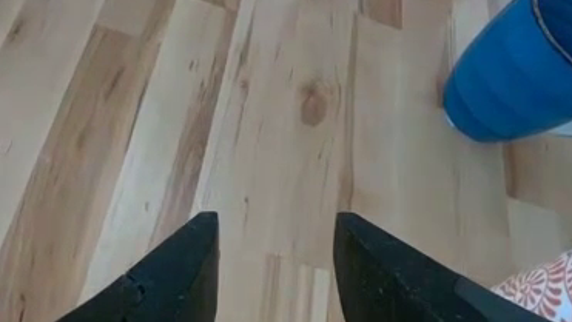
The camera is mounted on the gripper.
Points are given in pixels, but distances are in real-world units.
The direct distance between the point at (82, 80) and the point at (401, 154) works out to 22 cm.
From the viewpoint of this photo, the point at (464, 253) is 34 cm away.
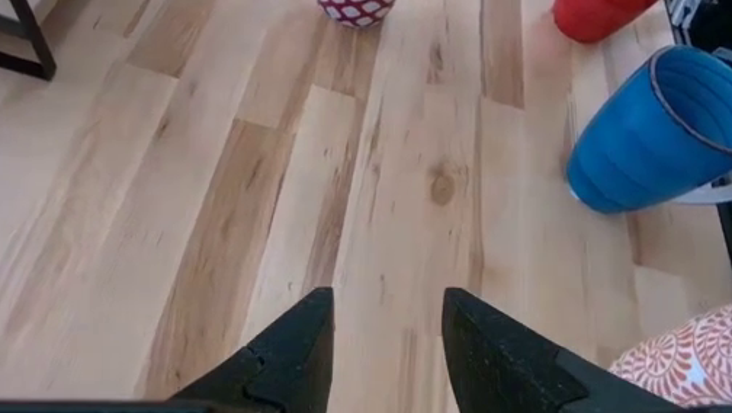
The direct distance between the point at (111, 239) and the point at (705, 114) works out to 40 cm.
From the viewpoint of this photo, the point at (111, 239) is 26 cm away.
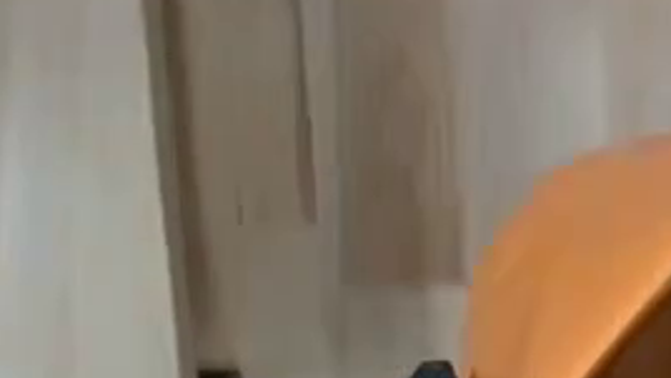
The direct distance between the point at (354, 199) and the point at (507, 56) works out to 6 cm.
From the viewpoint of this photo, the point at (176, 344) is 21 cm away.
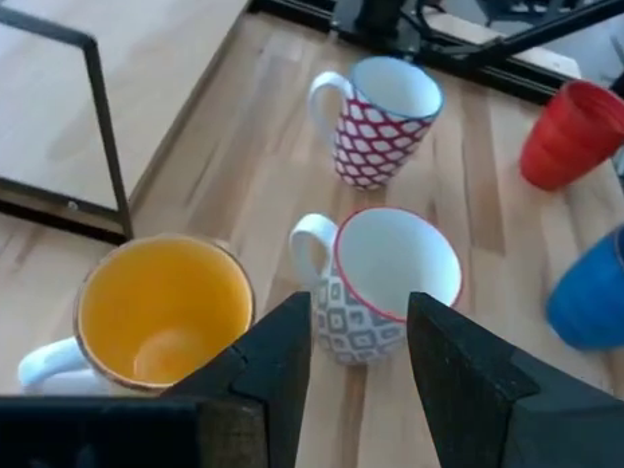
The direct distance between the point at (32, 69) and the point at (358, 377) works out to 37 cm.
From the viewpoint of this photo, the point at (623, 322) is 33 cm away.
